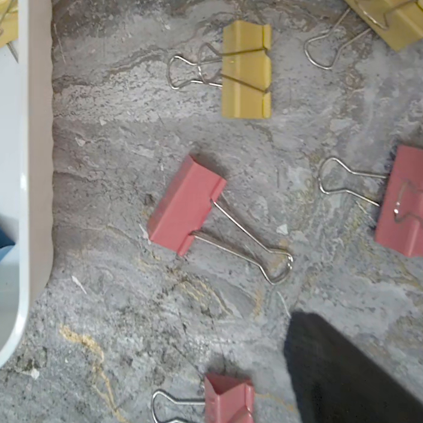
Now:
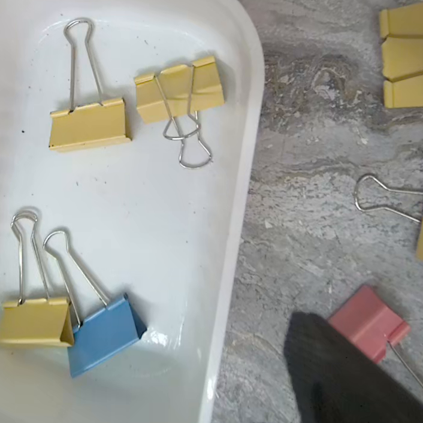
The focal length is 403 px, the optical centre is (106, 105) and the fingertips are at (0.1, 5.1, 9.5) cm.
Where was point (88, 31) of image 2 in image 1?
out of view
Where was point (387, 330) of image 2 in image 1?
[208, 190]
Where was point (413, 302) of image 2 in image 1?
[230, 160]
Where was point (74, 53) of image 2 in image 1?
out of view
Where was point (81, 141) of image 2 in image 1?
out of view
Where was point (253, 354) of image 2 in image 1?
[108, 245]
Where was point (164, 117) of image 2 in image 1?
[0, 45]
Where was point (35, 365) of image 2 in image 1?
out of view
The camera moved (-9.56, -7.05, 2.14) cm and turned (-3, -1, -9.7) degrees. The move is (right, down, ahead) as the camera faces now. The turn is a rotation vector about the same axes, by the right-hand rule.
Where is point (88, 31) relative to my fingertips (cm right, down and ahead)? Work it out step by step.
Same point in image 1: out of view, so can't triangulate
Depth by eye ≈ 26.6 cm
Right of the camera ≈ -1.2 cm
Down from the camera ≈ -4.5 cm
Offset = (right, down, depth) - fingertips = (-1.2, -4.5, 26.6) - (0.1, 5.1, 9.5) = (-1.3, -9.6, 17.1) cm
Between the fingers? no
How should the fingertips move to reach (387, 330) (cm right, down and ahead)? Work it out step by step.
Same point in image 1: (208, 190)
Lens distortion: small
Corrected for the turn = (208, 190) rotated by (3, 1, 9.7) degrees = (200, 185)
Shift in x = 200 - 387 = -187 px
Pixels from centre = 200 - 106 = 94 px
Depth = (focal length · move right - pixels from centre · move ahead) / shift = (403 · (-9.56) - 94 · 2.14) / (-187) = (-3852.68 - 201.16) / (-187) = -4053.84 / (-187) = 21.7 cm
Right of the camera ≈ 15.2 cm
Down from the camera ≈ 11.4 cm
Offset = (right, down, depth) - fingertips = (15.2, 11.4, 21.7) - (0.1, 5.1, 9.5) = (15.1, 6.3, 12.2) cm
Between the fingers? no
